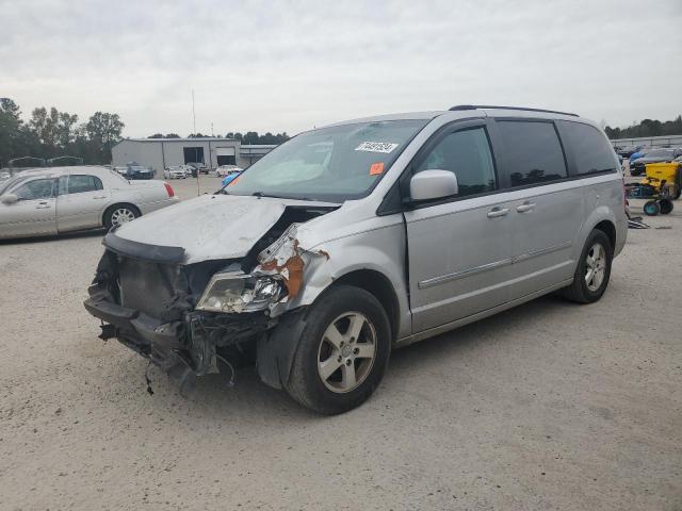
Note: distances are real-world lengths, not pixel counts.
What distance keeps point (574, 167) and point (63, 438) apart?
4730 mm

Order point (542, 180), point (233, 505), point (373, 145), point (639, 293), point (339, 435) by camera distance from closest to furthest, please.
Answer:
point (233, 505)
point (339, 435)
point (373, 145)
point (542, 180)
point (639, 293)

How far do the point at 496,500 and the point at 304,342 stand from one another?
1.27m

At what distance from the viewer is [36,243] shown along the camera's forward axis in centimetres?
1141

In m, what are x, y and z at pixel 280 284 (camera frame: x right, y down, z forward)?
(-0.34, 0.16, 3.19)

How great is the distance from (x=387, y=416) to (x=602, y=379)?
1627 millimetres

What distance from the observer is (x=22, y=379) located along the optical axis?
420 cm

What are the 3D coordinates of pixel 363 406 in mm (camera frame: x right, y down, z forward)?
(146, 960, 3637)

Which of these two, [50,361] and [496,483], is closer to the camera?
[496,483]

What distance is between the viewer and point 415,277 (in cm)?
387

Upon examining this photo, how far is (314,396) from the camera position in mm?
3326

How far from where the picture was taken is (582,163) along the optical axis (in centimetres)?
549

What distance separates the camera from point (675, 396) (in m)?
3.71

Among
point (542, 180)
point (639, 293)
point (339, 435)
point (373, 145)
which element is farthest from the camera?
point (639, 293)

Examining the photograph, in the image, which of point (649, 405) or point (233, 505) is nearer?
point (233, 505)

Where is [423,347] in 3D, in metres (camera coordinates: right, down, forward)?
(0.68, 0.76, 4.69)

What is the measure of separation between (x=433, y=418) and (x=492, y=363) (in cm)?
105

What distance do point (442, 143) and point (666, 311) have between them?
3.11 m

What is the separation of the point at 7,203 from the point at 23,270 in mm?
3522

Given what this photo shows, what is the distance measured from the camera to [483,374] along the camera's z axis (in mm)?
4113

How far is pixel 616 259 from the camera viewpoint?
8266 mm

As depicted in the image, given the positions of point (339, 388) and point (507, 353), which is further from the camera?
point (507, 353)

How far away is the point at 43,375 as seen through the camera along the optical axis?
14.0ft
